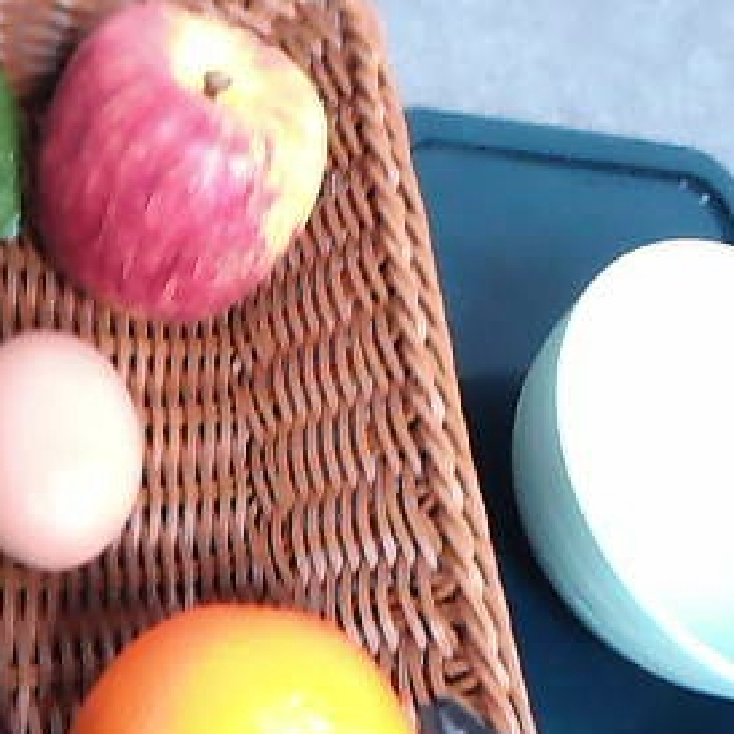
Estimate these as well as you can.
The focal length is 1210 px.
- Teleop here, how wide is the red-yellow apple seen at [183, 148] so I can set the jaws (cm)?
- About 6.7 centimetres
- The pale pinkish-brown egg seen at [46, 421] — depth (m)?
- About 0.277 metres
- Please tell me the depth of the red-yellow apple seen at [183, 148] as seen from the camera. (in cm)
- About 27.9 centimetres
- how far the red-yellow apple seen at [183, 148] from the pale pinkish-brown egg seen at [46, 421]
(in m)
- About 0.070 metres
